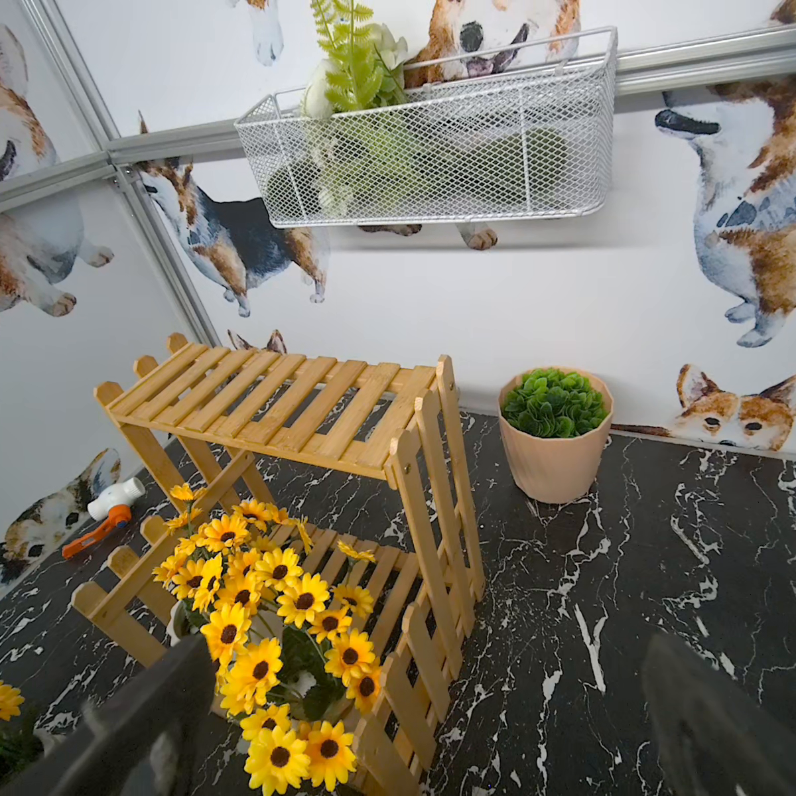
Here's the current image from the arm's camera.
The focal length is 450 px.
- Estimate the left/right move needed to align the gripper with the beige succulent pot at (552, 465).
- right by 0.139m
- Suppose you drive the end effector forward by 0.2m. Would you still come up short of the beige succulent pot at (552, 465)?
- yes
